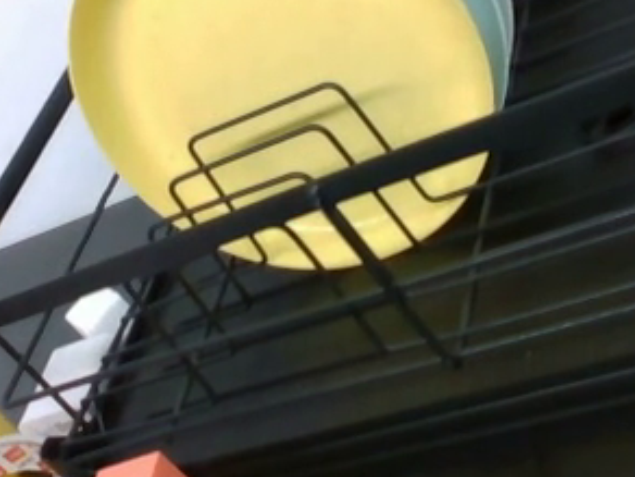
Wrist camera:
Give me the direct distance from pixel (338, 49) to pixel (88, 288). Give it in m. around 0.158 m
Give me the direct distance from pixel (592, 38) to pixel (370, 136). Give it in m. around 0.123 m
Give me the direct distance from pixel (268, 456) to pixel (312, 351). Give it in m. around 0.055 m
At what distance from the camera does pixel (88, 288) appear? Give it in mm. around 490 mm
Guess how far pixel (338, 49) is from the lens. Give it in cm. around 56.9 cm
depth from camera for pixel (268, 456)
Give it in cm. around 54.1 cm
